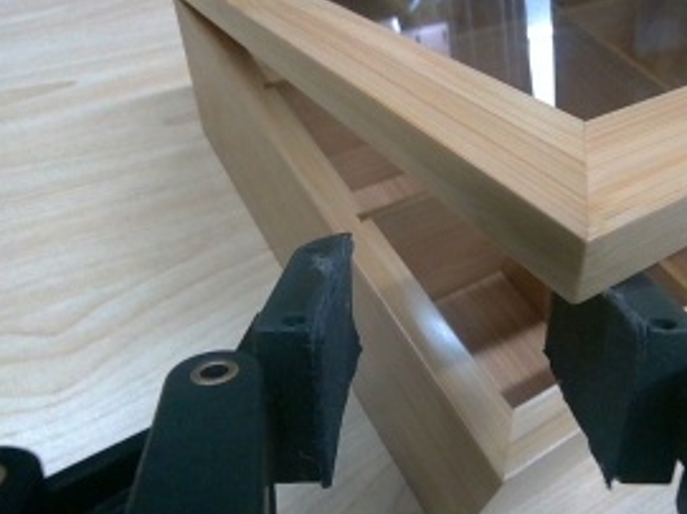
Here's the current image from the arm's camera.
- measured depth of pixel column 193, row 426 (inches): 2.5
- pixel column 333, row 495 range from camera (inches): 7.2
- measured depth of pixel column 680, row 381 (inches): 2.7
